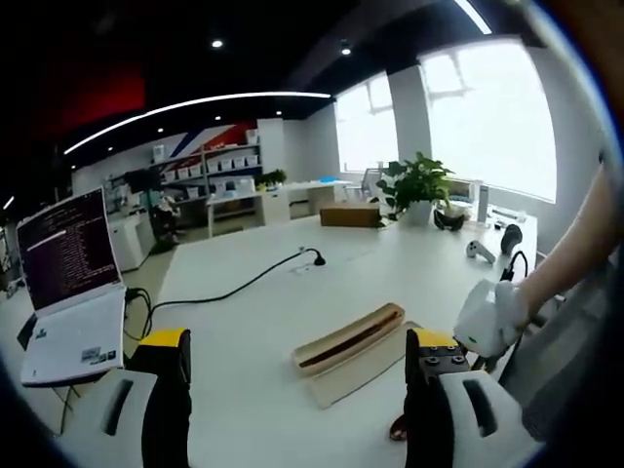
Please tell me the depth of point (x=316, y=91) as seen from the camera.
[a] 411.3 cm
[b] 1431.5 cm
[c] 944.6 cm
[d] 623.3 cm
a
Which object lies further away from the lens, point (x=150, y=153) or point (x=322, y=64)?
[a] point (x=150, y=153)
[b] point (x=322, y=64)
a
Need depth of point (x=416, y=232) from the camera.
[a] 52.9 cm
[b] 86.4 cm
b
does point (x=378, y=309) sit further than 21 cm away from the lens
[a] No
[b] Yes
b
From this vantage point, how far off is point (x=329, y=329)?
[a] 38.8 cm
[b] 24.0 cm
a
